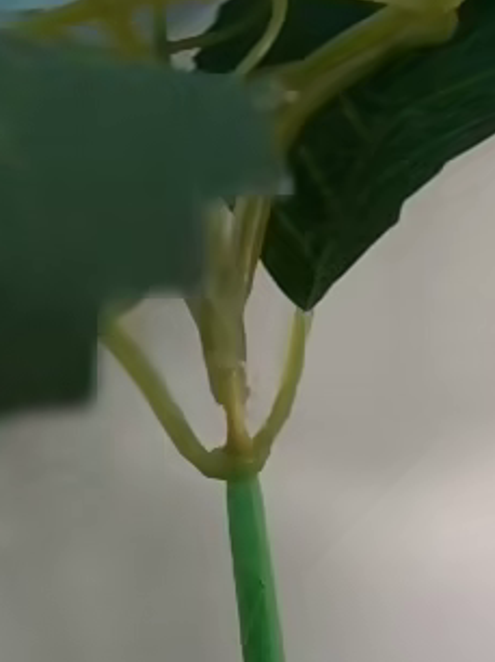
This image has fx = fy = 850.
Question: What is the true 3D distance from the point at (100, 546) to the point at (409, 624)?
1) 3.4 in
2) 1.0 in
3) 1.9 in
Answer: 3

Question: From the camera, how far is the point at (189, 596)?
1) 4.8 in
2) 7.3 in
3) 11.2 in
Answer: 1

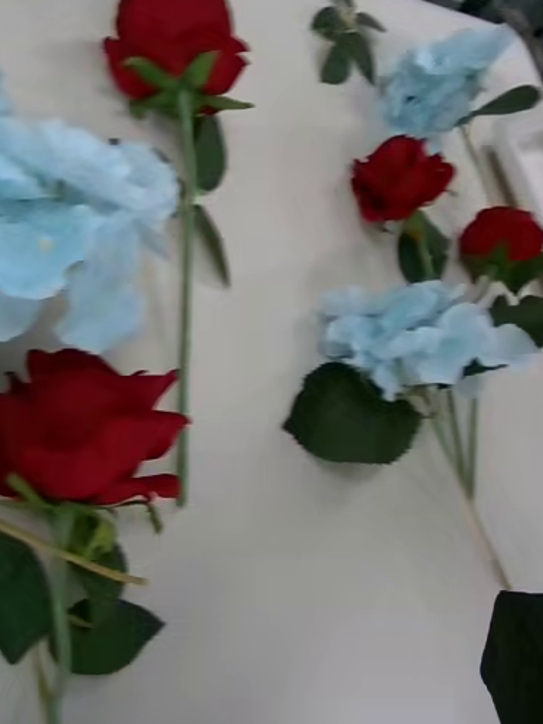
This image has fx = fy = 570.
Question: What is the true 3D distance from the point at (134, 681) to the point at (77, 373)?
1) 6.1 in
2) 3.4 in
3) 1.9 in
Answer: 1

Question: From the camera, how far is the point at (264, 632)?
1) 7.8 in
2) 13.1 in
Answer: 2

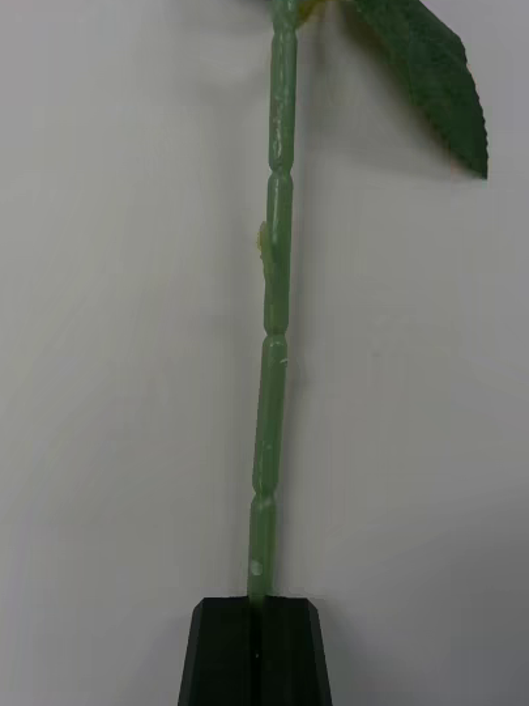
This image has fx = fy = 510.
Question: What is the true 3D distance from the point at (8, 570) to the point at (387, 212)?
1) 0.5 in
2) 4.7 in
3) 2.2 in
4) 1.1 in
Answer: 2

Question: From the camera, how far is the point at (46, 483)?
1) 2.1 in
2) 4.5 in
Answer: 2

